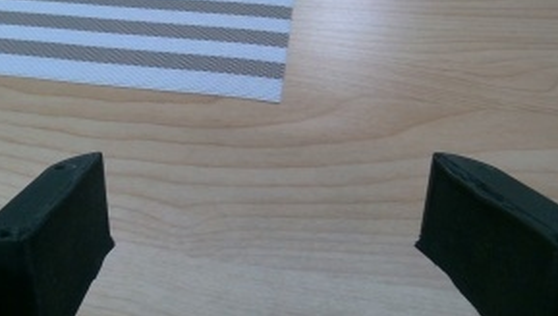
the spot at column 58, row 41 depth from viewpoint: 0.204 meters
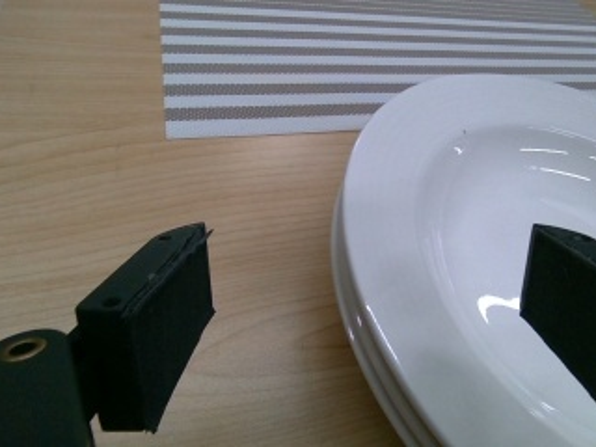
the spot at column 535, row 81 depth from viewpoint: 0.199 meters
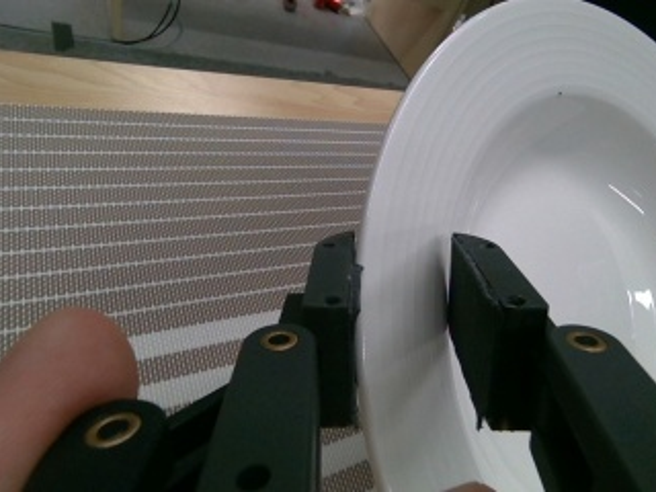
the spot at column 587, row 302 depth from viewpoint: 0.164 meters
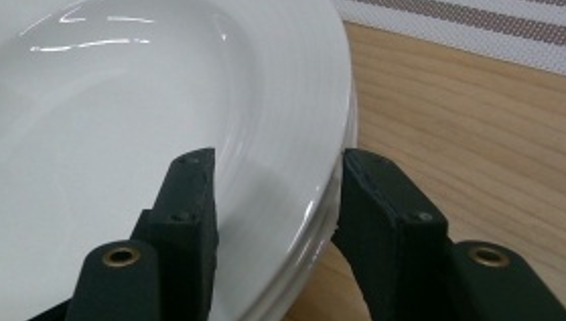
the spot at column 293, row 177 depth from viewpoint: 0.098 meters
